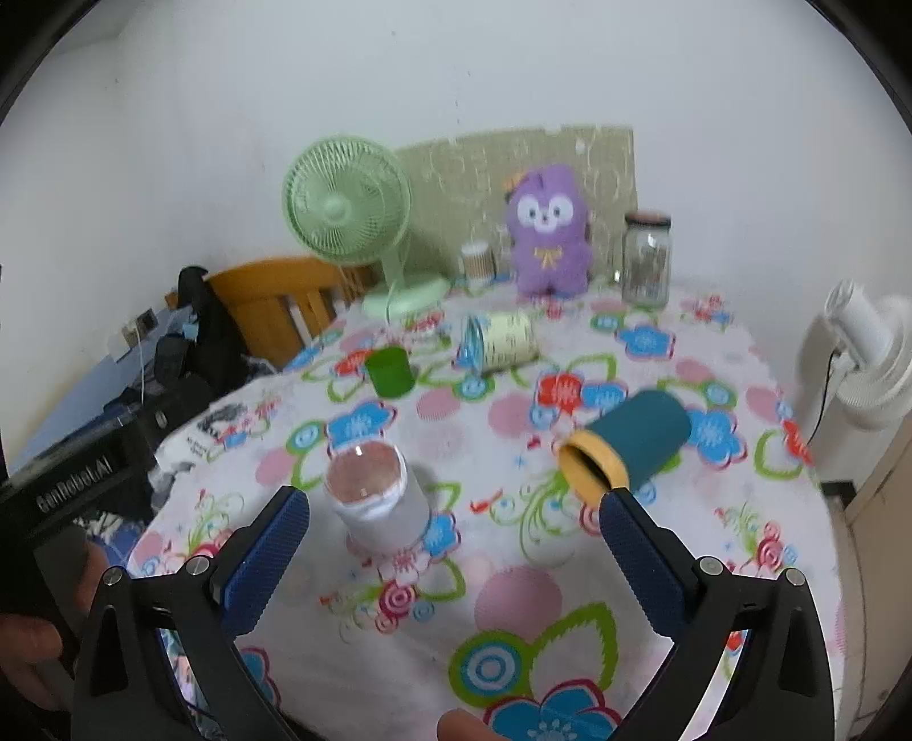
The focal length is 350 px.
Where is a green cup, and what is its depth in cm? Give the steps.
Location: (387, 366)
Edges: (370, 380), (409, 366)
Apparent span = sqrt((409 - 370)^2 + (380 - 366)^2) = 41 px
Actual span: about 4.8 cm
Distance = focal length * actual span / apparent span = 350 * 4.8 / 41 = 41.0 cm
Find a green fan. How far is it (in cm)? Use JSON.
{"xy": [346, 194], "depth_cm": 43.7}
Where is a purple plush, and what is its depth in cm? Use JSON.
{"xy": [546, 209], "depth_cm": 49.3}
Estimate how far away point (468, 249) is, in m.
0.614
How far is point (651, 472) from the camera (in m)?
0.233
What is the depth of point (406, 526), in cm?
24.0
